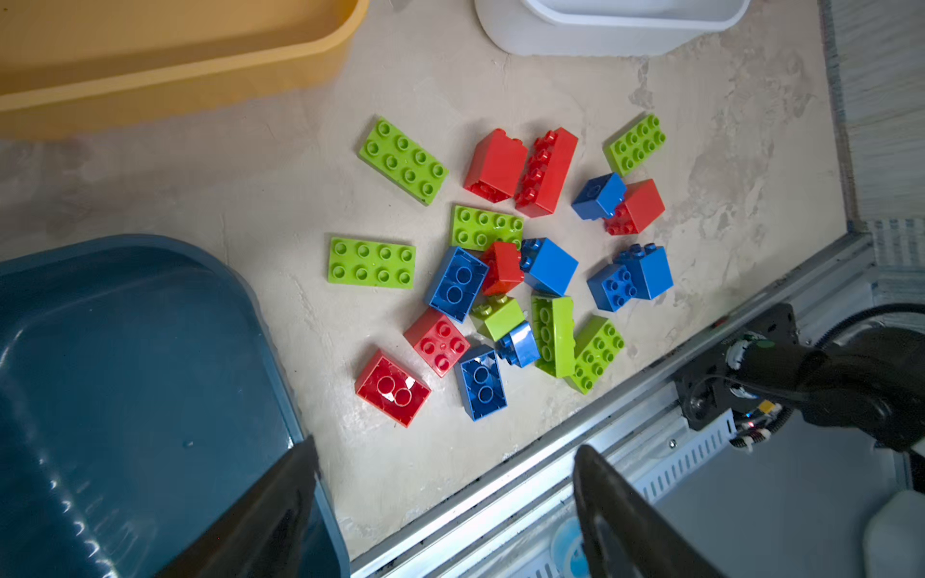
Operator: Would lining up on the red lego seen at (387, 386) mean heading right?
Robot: No.
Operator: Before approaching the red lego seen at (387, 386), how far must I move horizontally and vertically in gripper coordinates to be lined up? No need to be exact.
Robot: 5 cm to the left / 9 cm down.
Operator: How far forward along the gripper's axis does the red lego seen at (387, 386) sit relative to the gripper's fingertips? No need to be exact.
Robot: 12 cm.
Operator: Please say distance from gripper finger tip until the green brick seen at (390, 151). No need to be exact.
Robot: 21 cm.
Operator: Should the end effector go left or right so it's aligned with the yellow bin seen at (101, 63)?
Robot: Left.
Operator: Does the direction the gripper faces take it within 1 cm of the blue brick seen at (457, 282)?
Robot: No.
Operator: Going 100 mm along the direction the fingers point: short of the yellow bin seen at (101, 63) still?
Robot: Yes.
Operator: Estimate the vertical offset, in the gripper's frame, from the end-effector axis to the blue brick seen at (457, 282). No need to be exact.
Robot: 3 cm down.
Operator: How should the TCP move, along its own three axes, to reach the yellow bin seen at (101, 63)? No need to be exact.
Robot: 21 cm to the left / 11 cm up / 17 cm forward.
